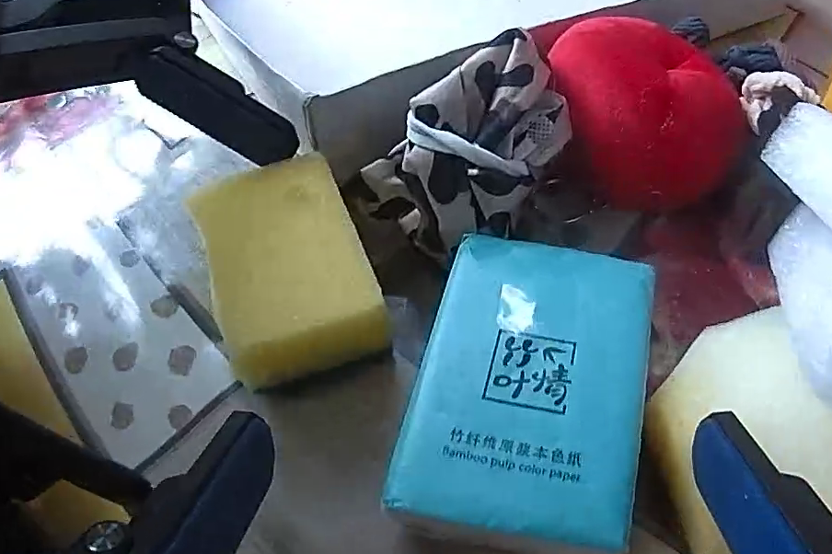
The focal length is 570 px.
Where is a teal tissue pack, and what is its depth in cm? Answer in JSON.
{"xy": [522, 383], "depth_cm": 11.2}
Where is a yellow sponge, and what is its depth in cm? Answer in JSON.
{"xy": [287, 272], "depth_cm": 13.1}
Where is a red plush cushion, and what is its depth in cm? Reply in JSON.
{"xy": [637, 116], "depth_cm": 14.2}
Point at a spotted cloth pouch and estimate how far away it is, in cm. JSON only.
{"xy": [490, 134], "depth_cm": 13.3}
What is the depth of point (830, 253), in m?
0.103
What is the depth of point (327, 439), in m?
0.133
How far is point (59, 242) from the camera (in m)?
0.169
